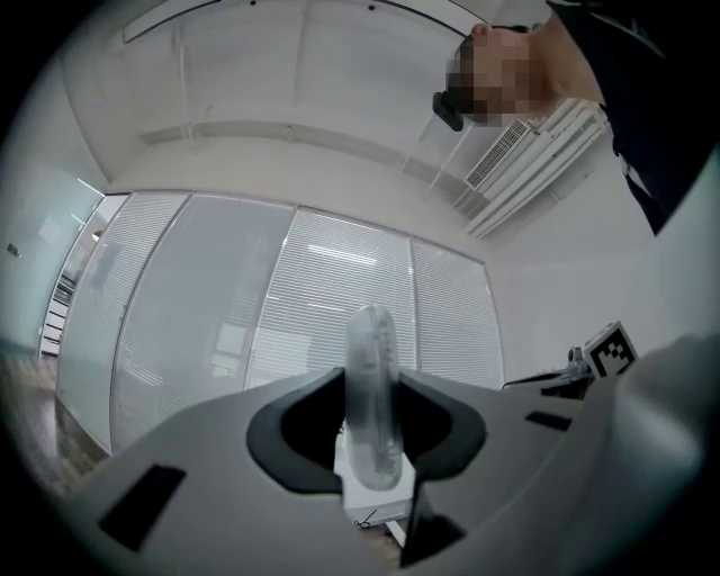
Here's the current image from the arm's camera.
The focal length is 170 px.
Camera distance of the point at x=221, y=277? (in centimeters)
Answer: About 89.8 centimeters.
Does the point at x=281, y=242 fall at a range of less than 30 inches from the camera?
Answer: No.
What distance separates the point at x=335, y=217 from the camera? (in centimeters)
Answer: About 136.0 centimeters.
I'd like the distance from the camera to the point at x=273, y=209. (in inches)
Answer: About 47.5 inches.
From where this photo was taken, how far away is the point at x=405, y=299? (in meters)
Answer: About 1.252 meters.
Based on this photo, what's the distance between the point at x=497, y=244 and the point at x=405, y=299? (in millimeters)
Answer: About 1623 millimeters.
